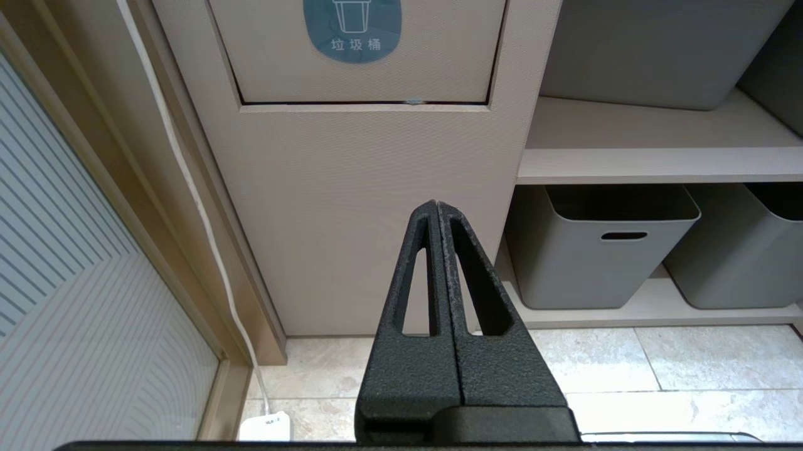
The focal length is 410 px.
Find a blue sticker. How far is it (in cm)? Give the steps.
Location: (352, 25)
Edges: (308, 31), (400, 31)
Size in the image = 400 − 308 = 92 px
True size ≈ 9.6 cm
Depth = focal length × true size / size in the image = 410 × 9.6 / 92 = 42.8 cm
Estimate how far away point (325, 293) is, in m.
0.768
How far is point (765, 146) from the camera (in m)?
0.641
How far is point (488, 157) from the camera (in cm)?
54.4
